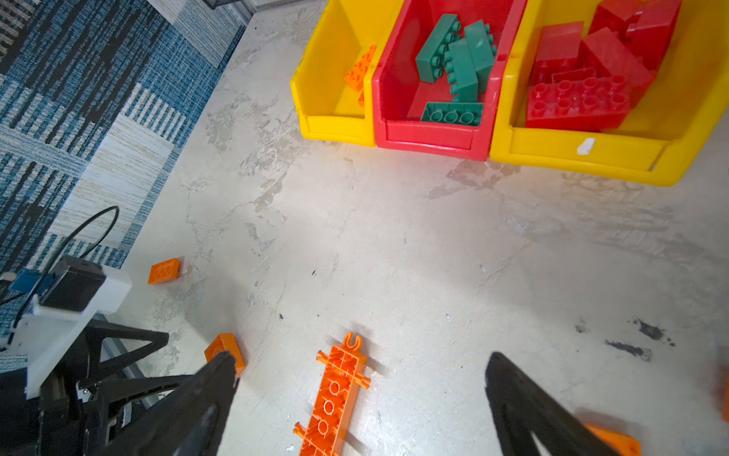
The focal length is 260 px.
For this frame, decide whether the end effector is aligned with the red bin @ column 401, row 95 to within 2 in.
No

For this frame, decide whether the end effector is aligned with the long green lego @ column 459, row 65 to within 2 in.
No

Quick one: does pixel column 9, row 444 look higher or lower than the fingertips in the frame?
Lower

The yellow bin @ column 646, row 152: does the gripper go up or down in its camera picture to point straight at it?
Up

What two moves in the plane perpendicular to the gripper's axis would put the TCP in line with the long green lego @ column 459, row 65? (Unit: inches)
4.3 in right, 4.2 in up

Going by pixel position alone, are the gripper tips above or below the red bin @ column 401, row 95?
Below

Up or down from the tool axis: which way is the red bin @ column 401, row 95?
Up

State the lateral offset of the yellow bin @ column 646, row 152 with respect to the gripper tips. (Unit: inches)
7.8 in right

